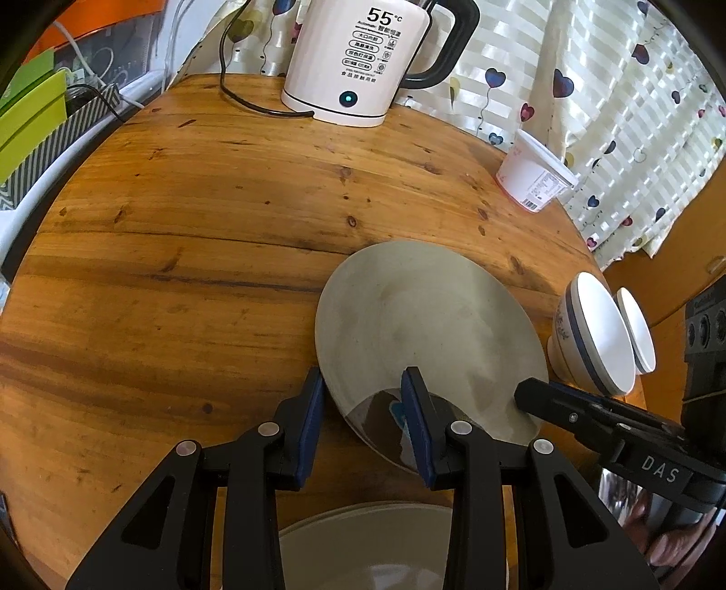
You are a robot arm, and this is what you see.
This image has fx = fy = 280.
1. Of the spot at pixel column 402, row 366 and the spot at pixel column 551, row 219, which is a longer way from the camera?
spot at pixel column 551, row 219
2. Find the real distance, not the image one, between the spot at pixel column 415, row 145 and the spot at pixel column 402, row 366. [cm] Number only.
30.1
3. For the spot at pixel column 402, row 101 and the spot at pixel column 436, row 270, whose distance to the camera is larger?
spot at pixel column 402, row 101
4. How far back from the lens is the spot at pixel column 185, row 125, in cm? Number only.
20.1
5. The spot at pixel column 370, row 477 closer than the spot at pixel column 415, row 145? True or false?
true
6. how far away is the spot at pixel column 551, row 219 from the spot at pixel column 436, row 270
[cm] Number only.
36.4
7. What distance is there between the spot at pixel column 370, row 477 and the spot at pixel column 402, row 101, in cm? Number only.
52.8
